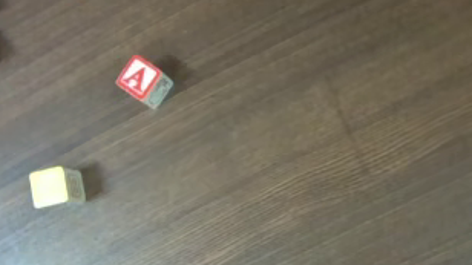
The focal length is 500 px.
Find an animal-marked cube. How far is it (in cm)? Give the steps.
Pixel: (144, 81)
Edges: (124, 67), (165, 97)
Span in the image = sqrt((165 - 124)^2 + (97 - 67)^2) = 51 px
Real span ≈ 4.1 cm
Depth = focal length * real span / span in the image = 500 * 4.1 / 51 = 40.2 cm
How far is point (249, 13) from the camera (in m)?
0.45
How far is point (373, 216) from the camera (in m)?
0.42
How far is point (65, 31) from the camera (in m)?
0.46
